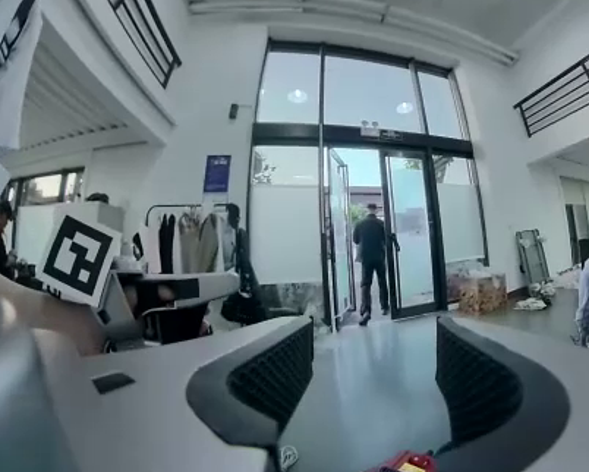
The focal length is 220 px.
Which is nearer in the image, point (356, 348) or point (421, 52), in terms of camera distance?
point (356, 348)

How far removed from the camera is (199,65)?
8.974ft

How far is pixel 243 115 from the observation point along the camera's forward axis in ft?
8.74

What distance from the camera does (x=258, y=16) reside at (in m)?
2.73

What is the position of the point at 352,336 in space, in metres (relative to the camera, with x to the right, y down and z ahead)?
(0.608, 1.172, 2.436)

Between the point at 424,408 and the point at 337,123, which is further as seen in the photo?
the point at 337,123

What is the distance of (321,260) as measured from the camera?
277.8 cm

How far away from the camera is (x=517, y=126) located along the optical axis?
93.23 inches

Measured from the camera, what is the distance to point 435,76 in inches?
113.37

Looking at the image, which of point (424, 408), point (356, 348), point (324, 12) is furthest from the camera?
point (324, 12)

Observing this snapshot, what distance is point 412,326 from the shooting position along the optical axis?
235.8 cm

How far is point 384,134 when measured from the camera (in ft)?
8.94

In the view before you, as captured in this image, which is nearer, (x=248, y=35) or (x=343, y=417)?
(x=343, y=417)

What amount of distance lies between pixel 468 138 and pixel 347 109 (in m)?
2.11

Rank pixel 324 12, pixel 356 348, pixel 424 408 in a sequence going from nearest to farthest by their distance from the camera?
pixel 424 408, pixel 356 348, pixel 324 12

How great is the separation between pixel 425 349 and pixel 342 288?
1.27 meters

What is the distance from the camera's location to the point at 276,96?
9.708 ft

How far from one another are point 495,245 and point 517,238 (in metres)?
0.42

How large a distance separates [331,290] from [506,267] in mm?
2653

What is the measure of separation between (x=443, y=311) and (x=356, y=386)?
75.97 inches

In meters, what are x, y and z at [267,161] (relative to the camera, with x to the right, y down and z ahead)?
(-0.380, -0.945, 2.892)

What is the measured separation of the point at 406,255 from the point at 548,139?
3.24 meters

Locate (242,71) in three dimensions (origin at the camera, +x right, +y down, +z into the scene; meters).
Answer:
(-0.857, -2.200, 2.711)
